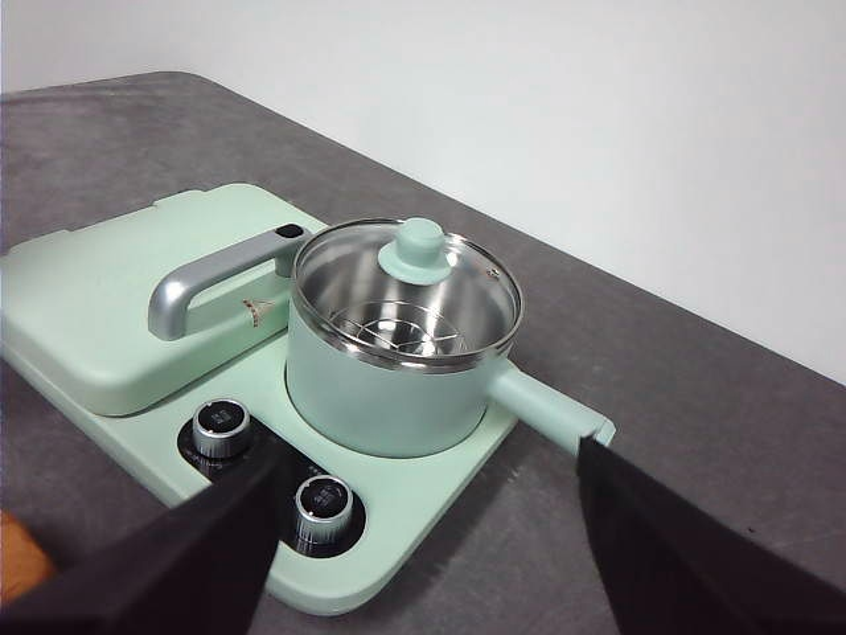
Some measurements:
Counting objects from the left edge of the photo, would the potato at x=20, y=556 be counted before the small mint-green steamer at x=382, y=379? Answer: yes
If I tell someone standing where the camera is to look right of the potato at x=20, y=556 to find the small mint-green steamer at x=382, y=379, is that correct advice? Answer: yes
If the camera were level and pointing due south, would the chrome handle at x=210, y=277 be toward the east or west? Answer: east
